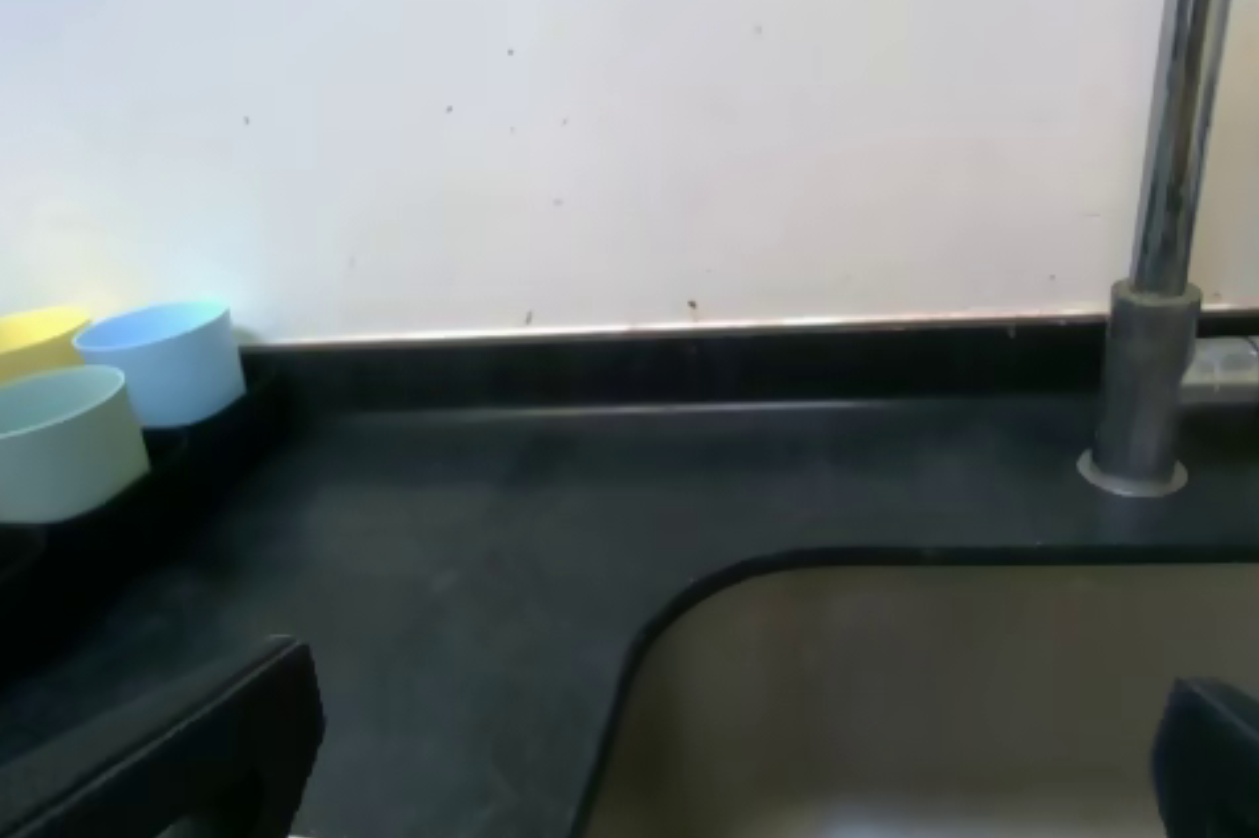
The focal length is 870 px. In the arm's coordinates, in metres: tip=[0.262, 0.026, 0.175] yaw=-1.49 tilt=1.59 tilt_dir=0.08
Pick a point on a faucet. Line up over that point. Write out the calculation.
Faucet: at (1175, 207)
Where the gripper would land: below the picture
Offset right in the picture ≈ 0.170 m
Offset up in the picture ≈ 0.276 m
Picture right, in the arm's axes = (cos(yaw), sin(yaw)) = (cos(-1.49), sin(-1.49)) = (0.081, -0.997)
Picture up, in the arm's axes = (-sin(yaw), cos(yaw)) = (0.997, 0.081)
Move = offset right × picture right + offset up × picture up = 0.170 × (0.081, -0.997) + 0.276 × (0.997, 0.081) = (0.289, -0.147) m
Goal = tip + move = (0.262, 0.026) + (0.289, -0.147) = (0.551, -0.121) m
Distance to move = √(0.289² + (-0.147)²) = 0.324 m
Lined up before moving (within 0.02 m)? 0.324 ≥ 0.02, so no
